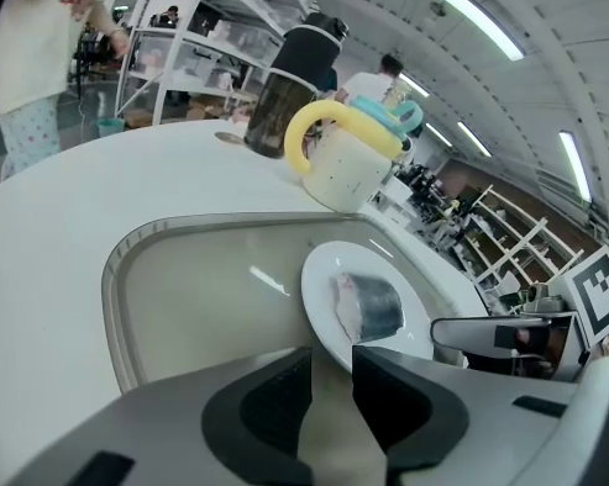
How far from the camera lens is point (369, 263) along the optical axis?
0.177 metres

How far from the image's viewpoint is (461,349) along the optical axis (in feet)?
0.382

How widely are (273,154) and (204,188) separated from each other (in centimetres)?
19.4

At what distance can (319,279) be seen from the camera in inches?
5.54

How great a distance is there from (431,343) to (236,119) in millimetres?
1709

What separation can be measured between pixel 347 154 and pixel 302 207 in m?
0.096

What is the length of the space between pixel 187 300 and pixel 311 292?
3.29 inches

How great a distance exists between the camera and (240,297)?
0.124 metres

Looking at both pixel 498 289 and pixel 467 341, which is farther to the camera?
pixel 498 289

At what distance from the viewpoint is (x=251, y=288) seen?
0.134 metres

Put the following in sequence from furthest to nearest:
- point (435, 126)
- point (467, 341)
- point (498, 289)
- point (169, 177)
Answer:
point (435, 126)
point (498, 289)
point (169, 177)
point (467, 341)

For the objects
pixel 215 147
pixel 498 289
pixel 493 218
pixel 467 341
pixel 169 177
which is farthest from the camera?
pixel 493 218

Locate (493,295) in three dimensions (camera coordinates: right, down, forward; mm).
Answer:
(2622, 723, 1741)

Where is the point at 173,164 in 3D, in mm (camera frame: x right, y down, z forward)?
(-160, -94, 201)

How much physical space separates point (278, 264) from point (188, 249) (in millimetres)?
72

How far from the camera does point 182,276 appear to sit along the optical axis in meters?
0.115

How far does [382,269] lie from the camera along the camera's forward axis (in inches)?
7.14

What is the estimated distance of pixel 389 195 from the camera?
2341mm

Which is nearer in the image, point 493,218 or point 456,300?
point 456,300

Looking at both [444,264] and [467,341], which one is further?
[444,264]

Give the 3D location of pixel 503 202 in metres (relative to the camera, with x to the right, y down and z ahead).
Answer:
(4.486, -1.030, 2.792)

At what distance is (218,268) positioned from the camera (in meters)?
0.133

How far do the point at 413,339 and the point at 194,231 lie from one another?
21.1cm
